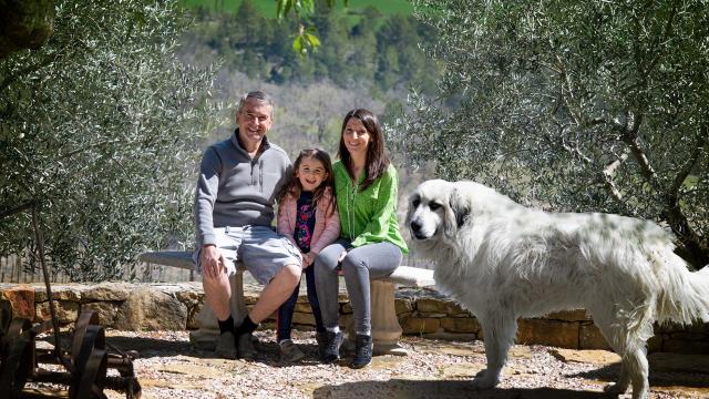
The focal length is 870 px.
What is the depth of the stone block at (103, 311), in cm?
647.3
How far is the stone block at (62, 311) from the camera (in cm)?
640.6
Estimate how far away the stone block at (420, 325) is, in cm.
663.3
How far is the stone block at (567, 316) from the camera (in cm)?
643.8
